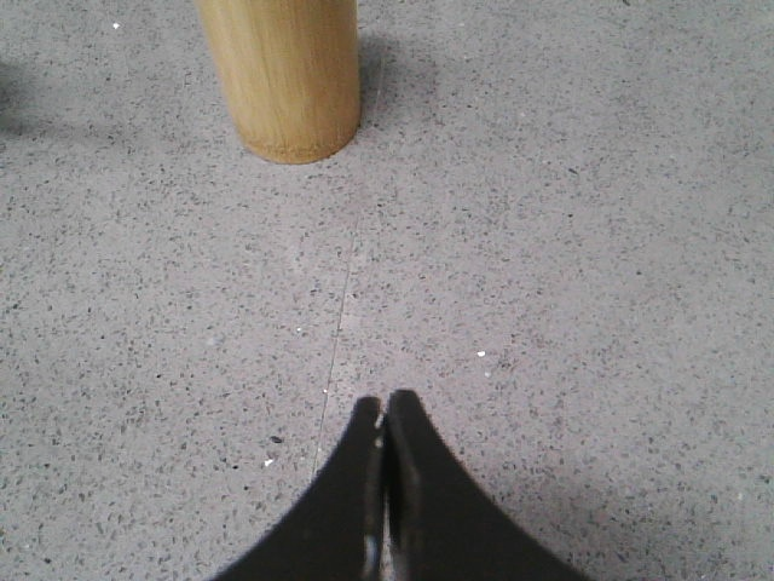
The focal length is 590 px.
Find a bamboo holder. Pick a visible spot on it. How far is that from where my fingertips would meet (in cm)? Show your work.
Where the fingertips would meet: at (398, 439), depth ~ 11.7 cm
Bamboo holder: at (282, 75), depth ~ 29.6 cm
Ahead = object depth - fingertip depth = 29.6 - 11.7 = 17.9 cm
Right of the fingertips ~ -5.3 cm
Down from the fingertips ~ -13.1 cm
Total distance = sqrt(ahead**2 + right**2 + down**2) = sqrt(17.9**2 + (-5.3)**2 + (-13.1)**2) = 22.8 cm
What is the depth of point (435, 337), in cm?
29.7
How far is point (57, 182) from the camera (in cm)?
34.6
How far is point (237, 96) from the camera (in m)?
0.316
